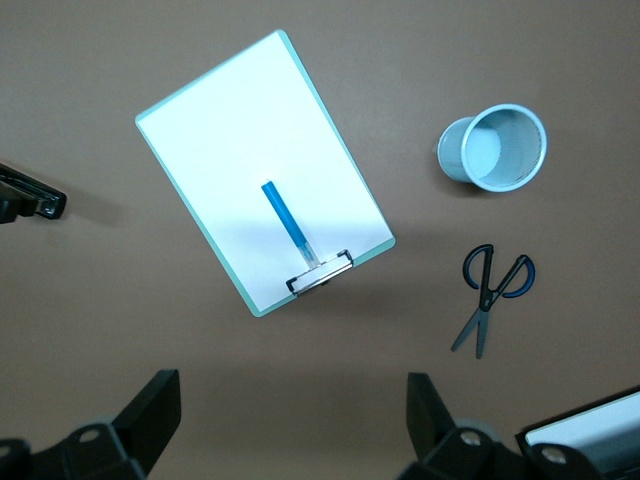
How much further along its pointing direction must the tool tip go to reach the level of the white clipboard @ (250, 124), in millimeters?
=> The white clipboard @ (250, 124) is 353mm ahead.
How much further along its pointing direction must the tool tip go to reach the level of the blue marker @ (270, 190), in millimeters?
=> The blue marker @ (270, 190) is 348mm ahead.
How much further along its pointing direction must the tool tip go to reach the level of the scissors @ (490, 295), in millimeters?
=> The scissors @ (490, 295) is 357mm ahead.
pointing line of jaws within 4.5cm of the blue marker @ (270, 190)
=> no
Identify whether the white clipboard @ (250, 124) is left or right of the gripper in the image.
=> Left for the white clipboard @ (250, 124).
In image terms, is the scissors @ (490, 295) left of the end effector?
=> no
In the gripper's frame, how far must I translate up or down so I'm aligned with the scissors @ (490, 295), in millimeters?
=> In the tool frame, the vertical correction needed to align with the scissors @ (490, 295) is 56mm down.
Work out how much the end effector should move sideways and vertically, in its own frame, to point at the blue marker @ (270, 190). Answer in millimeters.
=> The gripper should go 53mm to the left and 86mm up.
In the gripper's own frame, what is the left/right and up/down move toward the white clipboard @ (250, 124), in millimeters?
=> Shift 78mm to the left and 170mm up.
